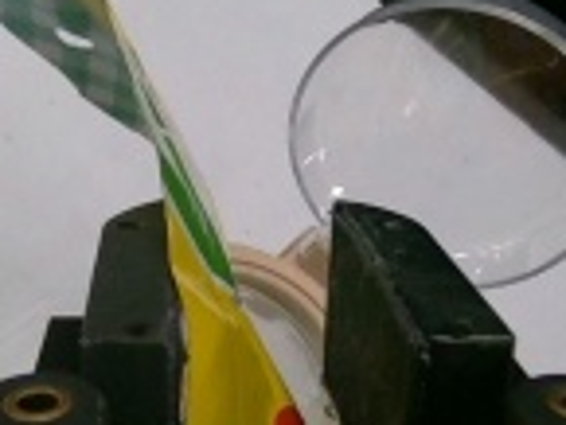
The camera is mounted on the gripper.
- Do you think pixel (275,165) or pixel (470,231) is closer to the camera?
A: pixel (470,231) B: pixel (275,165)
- A
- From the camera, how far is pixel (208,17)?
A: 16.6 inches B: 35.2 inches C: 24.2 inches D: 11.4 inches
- A
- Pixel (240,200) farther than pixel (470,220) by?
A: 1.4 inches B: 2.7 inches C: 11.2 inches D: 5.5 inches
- D
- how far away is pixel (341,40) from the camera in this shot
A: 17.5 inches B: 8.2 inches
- B
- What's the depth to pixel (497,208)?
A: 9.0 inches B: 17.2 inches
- A
